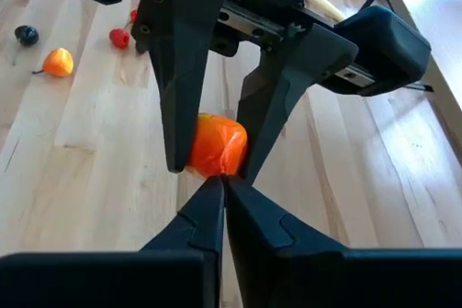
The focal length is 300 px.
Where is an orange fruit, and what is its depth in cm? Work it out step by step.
Location: (218, 152)
Endpoints: (194, 142), (244, 153)
Size in pixels = √((244 − 194)² + (153 − 142)²) = 51 px
Real size ≈ 2.1 cm
Depth = focal length × real size ÷ size in pixels = 300 × 2.1 ÷ 51 = 12.4 cm
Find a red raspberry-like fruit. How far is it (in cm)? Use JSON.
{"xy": [118, 35], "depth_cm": 38.5}
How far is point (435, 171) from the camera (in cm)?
38.7
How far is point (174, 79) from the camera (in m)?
0.118
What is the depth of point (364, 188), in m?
0.351
